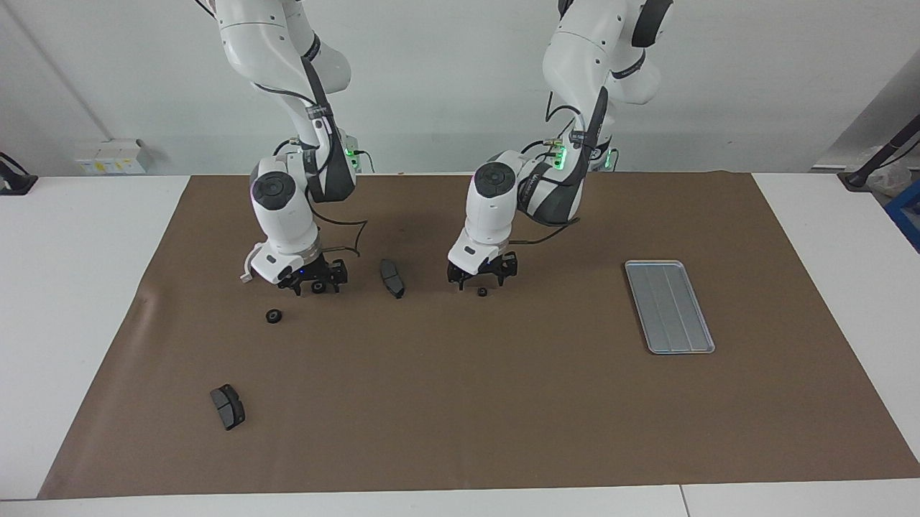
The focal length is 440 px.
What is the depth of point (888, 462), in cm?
82.6
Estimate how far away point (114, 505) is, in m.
0.757
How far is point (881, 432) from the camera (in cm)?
85.8
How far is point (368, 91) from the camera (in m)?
1.728
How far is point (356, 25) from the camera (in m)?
1.517
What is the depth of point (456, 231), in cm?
112.5
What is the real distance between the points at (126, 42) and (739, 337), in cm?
207.3
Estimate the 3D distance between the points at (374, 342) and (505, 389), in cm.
29.3
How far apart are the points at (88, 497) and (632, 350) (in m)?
1.048
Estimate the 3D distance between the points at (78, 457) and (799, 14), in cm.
236.8
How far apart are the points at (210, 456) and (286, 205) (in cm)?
48.8
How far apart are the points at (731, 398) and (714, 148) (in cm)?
153.9
